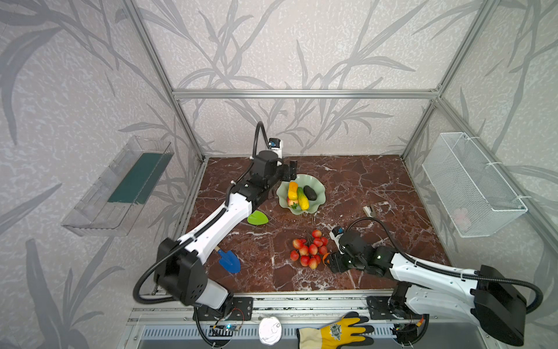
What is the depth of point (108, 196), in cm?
65.7
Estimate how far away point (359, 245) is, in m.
0.644
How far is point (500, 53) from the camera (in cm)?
71.1
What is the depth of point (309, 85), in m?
0.959
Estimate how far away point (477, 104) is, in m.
0.799
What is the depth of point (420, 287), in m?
0.621
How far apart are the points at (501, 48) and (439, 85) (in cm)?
24.6
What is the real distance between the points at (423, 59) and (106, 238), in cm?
131.2
